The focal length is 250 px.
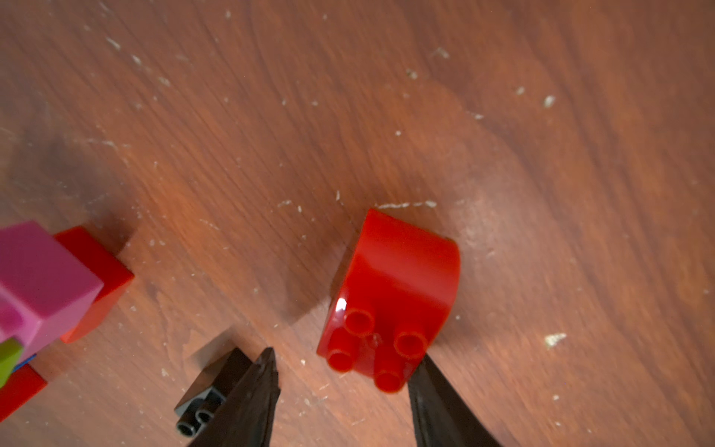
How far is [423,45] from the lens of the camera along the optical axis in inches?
2.78

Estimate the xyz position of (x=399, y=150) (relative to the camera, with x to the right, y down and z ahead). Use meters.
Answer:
(0.017, -0.021, 0.081)

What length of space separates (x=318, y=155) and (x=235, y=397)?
7.0cm

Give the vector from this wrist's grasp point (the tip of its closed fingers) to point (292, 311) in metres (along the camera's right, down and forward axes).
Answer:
(-0.023, -0.014, 0.012)

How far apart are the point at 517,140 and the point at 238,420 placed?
104 millimetres

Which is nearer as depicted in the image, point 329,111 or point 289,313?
point 329,111

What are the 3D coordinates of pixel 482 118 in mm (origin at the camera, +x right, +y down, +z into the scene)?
(41, -28, 74)

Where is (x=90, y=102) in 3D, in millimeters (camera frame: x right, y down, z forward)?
(-93, -40, 92)

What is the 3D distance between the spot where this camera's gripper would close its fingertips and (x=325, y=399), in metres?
0.042

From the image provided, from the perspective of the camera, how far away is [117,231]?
109mm

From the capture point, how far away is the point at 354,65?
0.246 feet

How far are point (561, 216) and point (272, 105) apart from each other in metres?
0.098

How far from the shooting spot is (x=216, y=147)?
9.0 centimetres

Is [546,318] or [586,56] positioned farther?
[546,318]

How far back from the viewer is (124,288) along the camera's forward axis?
0.378ft

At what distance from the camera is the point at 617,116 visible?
0.225ft

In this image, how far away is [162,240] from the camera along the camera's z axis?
0.106 metres

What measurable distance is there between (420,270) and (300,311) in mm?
58

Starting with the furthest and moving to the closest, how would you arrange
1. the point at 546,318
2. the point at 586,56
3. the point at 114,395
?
the point at 114,395
the point at 546,318
the point at 586,56

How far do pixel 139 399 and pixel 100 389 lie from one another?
1.02 inches

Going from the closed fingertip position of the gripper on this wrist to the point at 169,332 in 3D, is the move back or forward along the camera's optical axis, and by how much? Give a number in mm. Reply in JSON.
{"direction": "forward", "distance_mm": 28}

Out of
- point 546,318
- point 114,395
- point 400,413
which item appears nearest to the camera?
point 546,318

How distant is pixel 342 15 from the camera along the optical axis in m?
0.071

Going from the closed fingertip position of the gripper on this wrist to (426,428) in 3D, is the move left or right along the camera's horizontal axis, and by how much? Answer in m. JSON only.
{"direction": "right", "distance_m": 0.026}

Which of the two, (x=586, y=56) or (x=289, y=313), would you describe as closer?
(x=586, y=56)

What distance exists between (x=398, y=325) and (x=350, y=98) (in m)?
0.066

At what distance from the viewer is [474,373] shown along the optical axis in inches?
4.09
